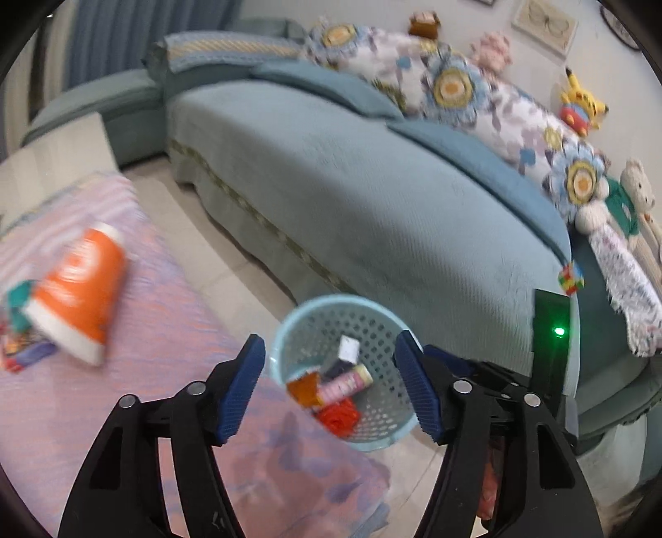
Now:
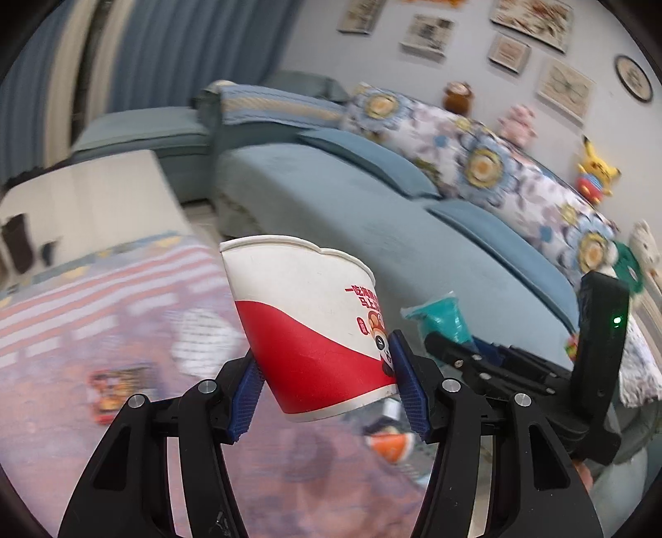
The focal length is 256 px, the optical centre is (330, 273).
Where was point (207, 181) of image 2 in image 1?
[161, 134]
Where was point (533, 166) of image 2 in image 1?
[510, 89]
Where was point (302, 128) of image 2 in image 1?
[252, 65]
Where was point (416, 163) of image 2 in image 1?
[378, 87]
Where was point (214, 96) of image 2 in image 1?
[162, 49]
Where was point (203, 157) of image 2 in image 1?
[155, 111]
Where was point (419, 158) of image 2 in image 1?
[381, 82]
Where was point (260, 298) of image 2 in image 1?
moved
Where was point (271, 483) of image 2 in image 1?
hidden
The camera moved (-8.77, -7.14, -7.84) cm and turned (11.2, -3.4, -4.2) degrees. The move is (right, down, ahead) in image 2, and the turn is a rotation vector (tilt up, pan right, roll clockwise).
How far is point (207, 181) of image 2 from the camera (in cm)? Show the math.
Match in image 1: (161, 134)
Lens distortion: too large to triangulate
Estimated depth ≈ 113.1 cm
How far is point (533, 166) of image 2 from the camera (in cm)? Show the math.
Match in image 1: (510, 89)
Lens distortion: too large to triangulate
Estimated depth ≈ 70.1 cm
